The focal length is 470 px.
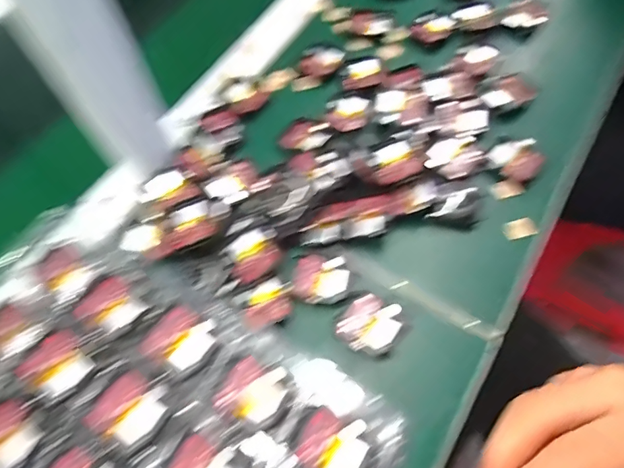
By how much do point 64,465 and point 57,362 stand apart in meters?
0.061

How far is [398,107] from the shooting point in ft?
1.368

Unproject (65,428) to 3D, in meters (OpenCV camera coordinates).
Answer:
(-0.148, 0.117, 0.282)

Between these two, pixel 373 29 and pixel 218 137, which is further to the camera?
pixel 373 29

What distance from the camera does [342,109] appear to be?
0.433 m

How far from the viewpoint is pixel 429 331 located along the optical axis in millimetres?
345

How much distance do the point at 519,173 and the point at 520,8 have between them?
0.674 ft

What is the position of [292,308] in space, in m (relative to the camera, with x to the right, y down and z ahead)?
(-0.014, 0.055, 0.347)

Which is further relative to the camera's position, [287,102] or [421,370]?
[287,102]

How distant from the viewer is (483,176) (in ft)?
1.299

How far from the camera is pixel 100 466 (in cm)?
26.7

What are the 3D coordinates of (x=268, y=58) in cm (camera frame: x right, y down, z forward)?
(-4.4, -17.8, 47.6)

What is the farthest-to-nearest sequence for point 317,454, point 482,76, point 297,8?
point 297,8 > point 482,76 > point 317,454

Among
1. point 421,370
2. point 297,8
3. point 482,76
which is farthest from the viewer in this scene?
point 297,8

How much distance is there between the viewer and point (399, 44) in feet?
1.557

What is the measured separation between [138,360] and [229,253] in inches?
4.03

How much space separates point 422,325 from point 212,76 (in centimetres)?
31.5

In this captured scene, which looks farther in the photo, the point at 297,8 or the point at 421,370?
the point at 297,8

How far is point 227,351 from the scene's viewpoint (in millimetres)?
297

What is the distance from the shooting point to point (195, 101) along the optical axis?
1.510 feet

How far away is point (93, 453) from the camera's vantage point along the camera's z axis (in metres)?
0.269

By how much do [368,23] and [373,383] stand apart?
361mm

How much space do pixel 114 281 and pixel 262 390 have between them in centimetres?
12.9
